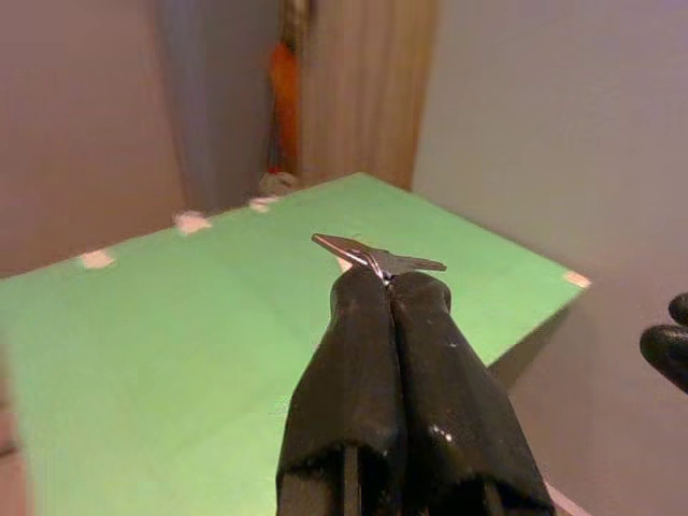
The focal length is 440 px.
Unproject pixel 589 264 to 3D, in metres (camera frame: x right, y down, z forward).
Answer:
(0.313, 0.008, 0.565)

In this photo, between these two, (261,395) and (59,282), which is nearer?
(261,395)

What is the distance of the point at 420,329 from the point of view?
7.2cm

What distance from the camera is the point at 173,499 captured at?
1.024 feet

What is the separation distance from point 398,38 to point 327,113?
0.834ft

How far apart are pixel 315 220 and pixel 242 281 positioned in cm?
16.7

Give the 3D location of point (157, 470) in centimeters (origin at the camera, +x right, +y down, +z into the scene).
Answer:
(-14.6, 16.2, 33.0)

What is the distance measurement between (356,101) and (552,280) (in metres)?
0.577

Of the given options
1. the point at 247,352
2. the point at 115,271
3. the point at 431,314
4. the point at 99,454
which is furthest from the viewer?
the point at 115,271

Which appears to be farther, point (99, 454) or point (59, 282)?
point (59, 282)

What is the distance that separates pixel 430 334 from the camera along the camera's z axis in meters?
0.070

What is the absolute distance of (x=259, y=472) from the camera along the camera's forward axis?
0.330 meters

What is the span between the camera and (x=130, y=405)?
37.8 cm

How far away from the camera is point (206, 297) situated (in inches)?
19.37

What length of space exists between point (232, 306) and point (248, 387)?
11.4 centimetres

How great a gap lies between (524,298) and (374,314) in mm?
486

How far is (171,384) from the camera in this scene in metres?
0.397

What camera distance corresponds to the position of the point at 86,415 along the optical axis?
0.371m

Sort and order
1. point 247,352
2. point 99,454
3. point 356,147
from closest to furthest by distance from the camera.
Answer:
point 99,454 < point 247,352 < point 356,147

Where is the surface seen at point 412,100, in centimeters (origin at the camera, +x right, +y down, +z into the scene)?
(12.0, -30.2, 82.9)

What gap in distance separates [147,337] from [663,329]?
431 mm

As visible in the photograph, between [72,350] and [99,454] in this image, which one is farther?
[72,350]

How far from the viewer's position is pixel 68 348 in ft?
1.416
